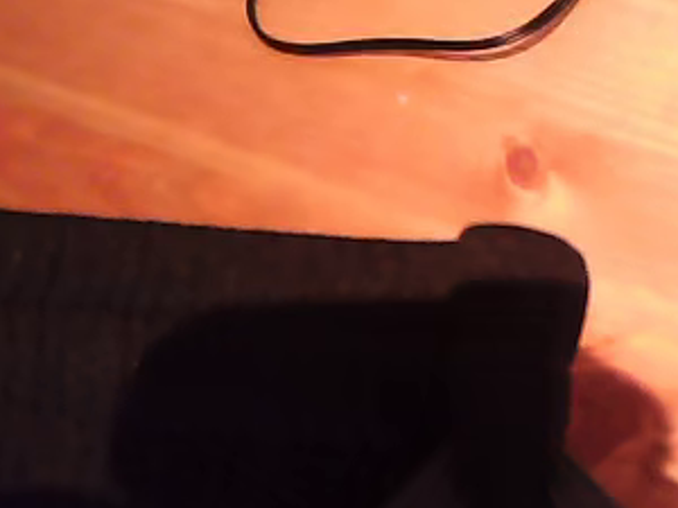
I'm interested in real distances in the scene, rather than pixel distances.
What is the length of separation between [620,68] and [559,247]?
60mm

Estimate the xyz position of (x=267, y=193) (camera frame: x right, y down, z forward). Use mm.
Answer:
(-19, -17, 285)

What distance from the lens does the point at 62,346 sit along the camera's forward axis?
25.7 centimetres

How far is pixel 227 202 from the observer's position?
286 mm

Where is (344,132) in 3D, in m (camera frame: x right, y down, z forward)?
(0.002, -0.034, 0.288)

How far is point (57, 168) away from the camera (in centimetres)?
29.9

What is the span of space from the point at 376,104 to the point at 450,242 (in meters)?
0.052

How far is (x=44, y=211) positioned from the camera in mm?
294

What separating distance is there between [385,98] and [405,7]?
0.031 metres

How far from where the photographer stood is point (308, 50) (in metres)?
0.300

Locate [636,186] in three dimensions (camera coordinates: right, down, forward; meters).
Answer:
(0.079, -0.018, 0.266)

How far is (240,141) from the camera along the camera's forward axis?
29.3cm

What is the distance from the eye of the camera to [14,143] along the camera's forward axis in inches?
12.01

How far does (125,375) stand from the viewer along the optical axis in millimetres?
252

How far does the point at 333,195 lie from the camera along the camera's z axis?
0.921 feet

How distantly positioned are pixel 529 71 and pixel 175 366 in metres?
0.126

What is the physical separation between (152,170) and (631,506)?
156 millimetres
